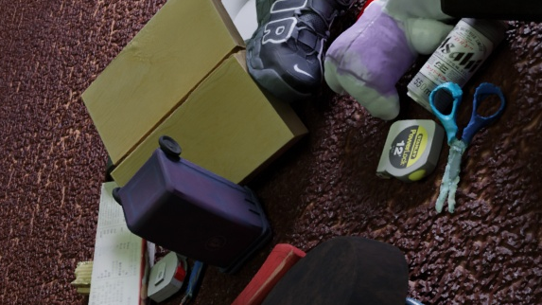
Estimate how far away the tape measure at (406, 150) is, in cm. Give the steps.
Endpoints: (381, 151), (440, 151)
Physical span: about 5.9 cm
Span in pixels = 440 - 381 = 59 px
Focal length: about 870 px
Depth = focal length * physical span / span in pixels = 870 * 5.9 / 59 = 87.0 cm
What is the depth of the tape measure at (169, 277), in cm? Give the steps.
Endpoints: (167, 252), (167, 299)
Physical span: about 5.9 cm
Span in pixels = 299 - 252 = 47 px
Depth = focal length * physical span / span in pixels = 870 * 5.9 / 47 = 109.2 cm
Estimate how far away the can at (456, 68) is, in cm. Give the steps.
Endpoints: (490, 20), (420, 105)
Physical span: about 10.7 cm
Span in pixels = sqrt((490 - 420)^2 + (105 - 20)^2) = 110 px
Depth = focal length * physical span / span in pixels = 870 * 10.7 / 110 = 84.6 cm
